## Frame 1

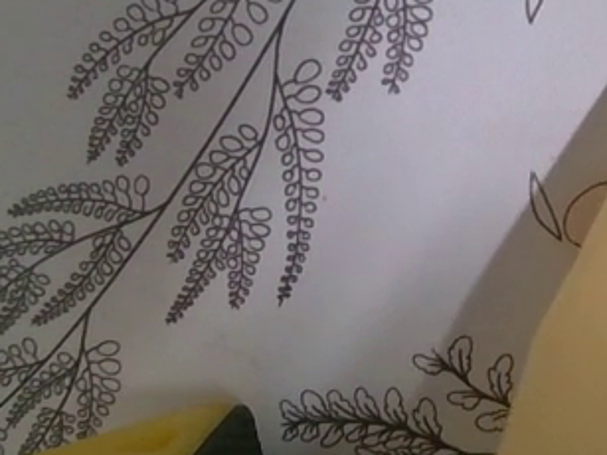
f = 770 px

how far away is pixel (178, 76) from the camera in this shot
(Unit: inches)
3.7 inches
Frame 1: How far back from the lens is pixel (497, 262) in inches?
3.6 inches
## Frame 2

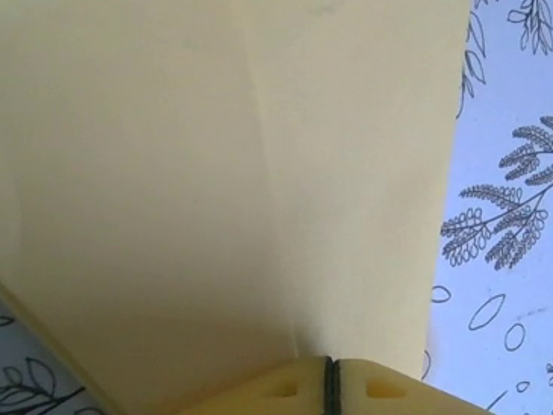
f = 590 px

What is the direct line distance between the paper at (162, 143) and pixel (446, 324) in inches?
2.6 inches
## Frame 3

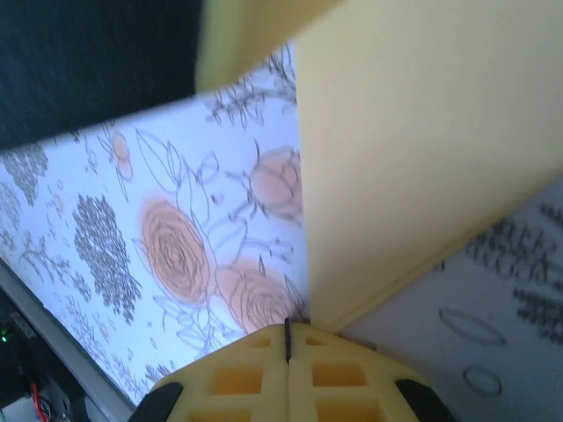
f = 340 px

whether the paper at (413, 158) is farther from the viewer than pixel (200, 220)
no
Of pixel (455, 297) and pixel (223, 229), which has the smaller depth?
pixel (455, 297)
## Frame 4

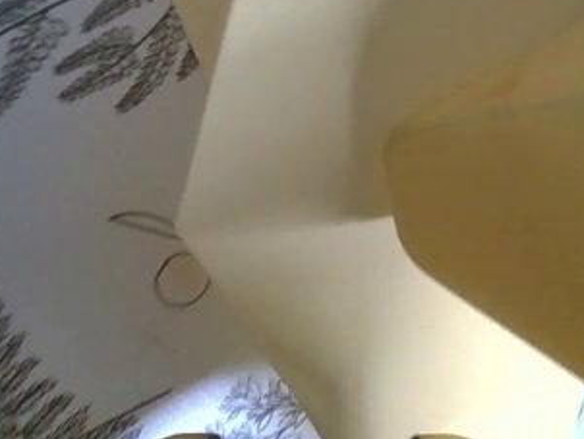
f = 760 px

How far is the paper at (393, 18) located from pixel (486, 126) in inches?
1.0 inches
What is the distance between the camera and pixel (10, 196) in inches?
3.6 inches
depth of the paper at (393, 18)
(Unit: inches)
3.3 inches
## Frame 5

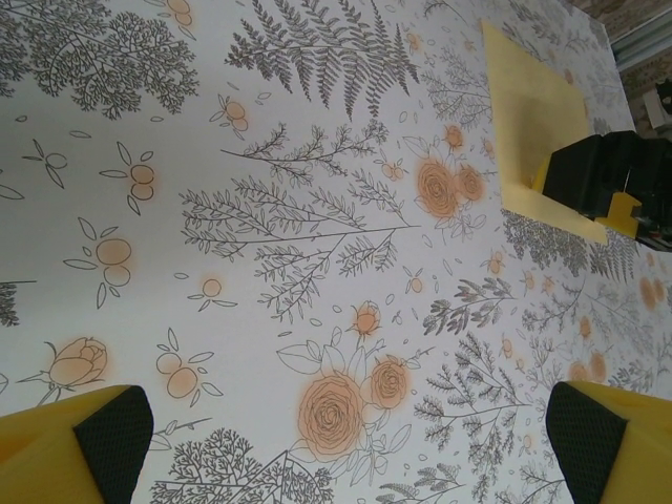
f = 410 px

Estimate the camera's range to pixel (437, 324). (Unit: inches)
10.5 inches
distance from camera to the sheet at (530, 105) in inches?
16.3 inches
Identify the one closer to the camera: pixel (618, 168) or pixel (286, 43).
pixel (286, 43)
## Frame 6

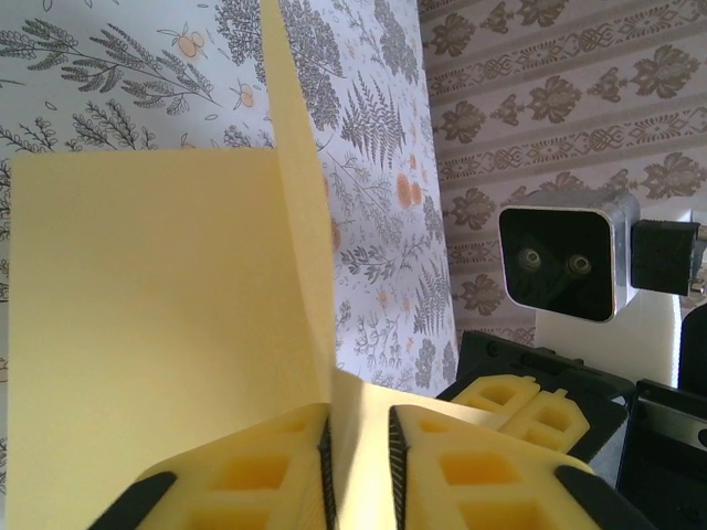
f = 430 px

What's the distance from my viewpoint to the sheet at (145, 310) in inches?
6.9 inches
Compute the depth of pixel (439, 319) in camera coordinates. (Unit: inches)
22.4 inches
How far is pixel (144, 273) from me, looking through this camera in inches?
7.0 inches
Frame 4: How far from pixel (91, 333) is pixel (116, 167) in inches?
0.9 inches
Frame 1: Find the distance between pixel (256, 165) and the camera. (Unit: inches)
3.7 inches
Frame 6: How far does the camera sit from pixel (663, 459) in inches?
5.6 inches
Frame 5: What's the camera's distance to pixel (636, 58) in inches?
26.1 inches
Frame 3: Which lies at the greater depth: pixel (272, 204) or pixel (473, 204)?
pixel (272, 204)
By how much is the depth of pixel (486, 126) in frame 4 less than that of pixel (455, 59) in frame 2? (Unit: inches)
1.6 inches
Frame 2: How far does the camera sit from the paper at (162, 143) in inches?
2.9 inches
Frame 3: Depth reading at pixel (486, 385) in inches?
2.5 inches
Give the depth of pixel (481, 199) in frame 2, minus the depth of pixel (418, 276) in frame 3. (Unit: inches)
1.8 inches
